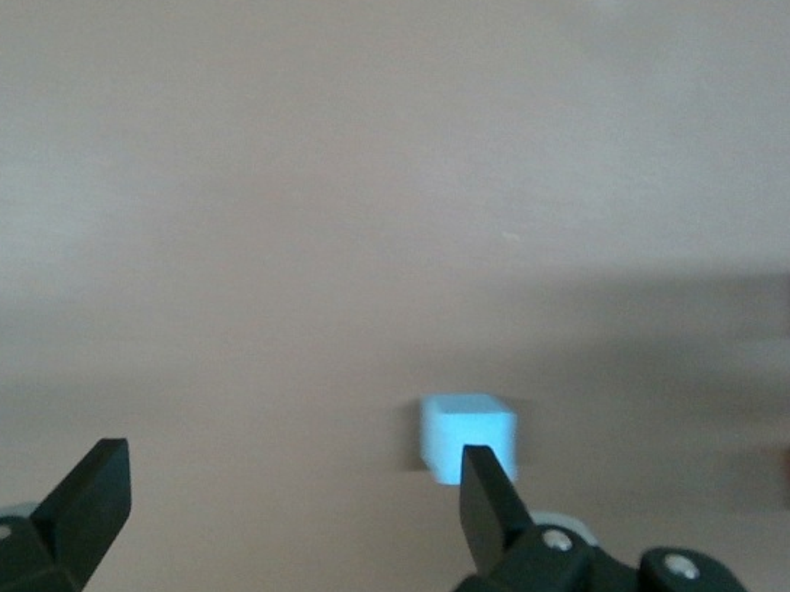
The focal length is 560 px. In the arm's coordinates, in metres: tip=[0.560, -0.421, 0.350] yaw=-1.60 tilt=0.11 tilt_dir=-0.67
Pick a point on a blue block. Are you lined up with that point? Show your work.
Blue block: at (453, 420)
Spot straight below the gripper: (296, 330)
Gap right in the picture ≈ 0.128 m
Gap up in the picture ≈ -0.070 m
Picture right, in the arm's axes = (cos(yaw), sin(yaw)) = (cos(-1.60), sin(-1.60)) = (-0.029, -1.000)
Picture up, in the arm's axes = (-sin(yaw), cos(yaw)) = (1.000, -0.029)
Move = gap right × picture right + gap up × picture up = 0.128 × (-0.029, -1.000) + (-0.070) × (1.000, -0.029) = (-0.074, -0.126) m
Goal = tip + move = (0.560, -0.421) + (-0.074, -0.126) = (0.486, -0.547) m
Length of the move = √((-0.074)² + (-0.126)²) = 0.146 m
Lined up (within 0.02 m)? 0.146 ≥ 0.02, so no
